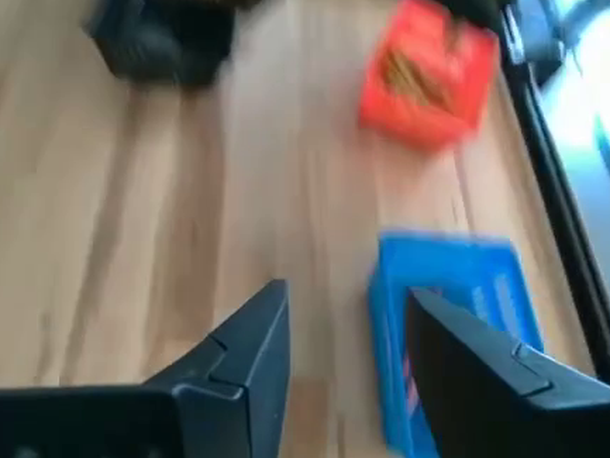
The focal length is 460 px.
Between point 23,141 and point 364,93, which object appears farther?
point 364,93

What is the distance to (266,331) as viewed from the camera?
0.253 feet

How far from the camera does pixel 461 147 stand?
463 millimetres

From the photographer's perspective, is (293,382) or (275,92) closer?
(293,382)

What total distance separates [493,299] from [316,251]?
5.64 inches

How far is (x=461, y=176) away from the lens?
1.455 ft

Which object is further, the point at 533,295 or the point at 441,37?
the point at 441,37

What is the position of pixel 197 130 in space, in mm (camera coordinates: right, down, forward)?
(-91, -84, 390)

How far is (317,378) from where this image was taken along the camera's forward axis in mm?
318

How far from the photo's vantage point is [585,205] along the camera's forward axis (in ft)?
5.751

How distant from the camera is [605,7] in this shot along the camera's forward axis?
8.351ft

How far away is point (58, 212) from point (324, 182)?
207mm

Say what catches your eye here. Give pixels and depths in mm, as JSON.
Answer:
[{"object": "blue basket", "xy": [472, 276], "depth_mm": 366}]

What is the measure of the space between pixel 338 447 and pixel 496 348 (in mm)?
259

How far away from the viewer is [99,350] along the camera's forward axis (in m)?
0.292

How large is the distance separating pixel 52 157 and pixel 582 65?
2580mm

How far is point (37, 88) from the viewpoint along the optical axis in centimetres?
36.9

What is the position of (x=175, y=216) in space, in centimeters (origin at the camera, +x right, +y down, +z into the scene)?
(-9.8, -1.0, 34.8)
